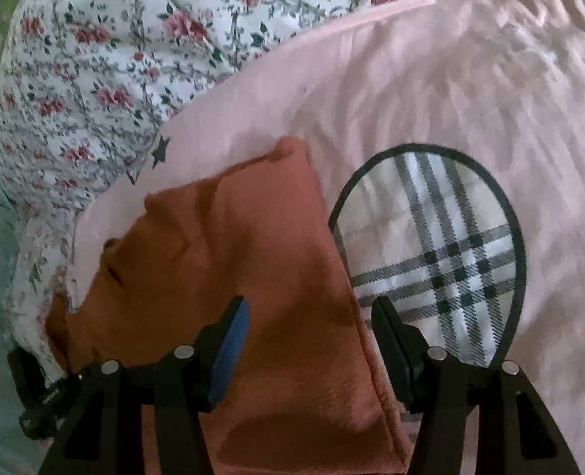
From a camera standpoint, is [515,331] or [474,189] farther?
[474,189]

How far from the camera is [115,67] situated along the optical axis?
202 millimetres

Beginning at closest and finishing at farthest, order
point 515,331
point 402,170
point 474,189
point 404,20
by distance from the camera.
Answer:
point 515,331
point 474,189
point 402,170
point 404,20

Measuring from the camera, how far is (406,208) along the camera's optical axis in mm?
122

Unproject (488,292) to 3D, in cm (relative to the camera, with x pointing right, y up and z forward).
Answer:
(8.5, -2.5, 9.1)

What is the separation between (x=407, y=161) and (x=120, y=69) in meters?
0.307

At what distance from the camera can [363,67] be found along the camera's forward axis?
16.0cm

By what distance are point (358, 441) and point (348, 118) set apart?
7.08 inches

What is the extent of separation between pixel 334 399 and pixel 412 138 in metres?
0.137

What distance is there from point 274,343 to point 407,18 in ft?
0.865

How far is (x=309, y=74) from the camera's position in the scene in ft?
0.622

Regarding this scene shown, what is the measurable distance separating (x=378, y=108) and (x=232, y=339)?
0.145 m

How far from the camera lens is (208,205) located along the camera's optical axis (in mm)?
188

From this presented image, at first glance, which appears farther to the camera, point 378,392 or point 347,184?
point 347,184

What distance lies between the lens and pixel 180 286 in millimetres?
197

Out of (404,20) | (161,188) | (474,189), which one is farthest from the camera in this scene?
(161,188)

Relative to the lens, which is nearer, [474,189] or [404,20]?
[474,189]

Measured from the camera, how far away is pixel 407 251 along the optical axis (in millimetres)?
120

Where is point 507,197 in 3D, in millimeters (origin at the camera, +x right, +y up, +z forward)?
(96, 18, 90)

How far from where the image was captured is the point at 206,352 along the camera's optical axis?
0.080 m

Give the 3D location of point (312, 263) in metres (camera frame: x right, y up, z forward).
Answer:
(0.010, -0.013, 0.138)

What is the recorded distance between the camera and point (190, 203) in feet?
0.656

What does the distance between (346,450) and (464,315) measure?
8.5 cm
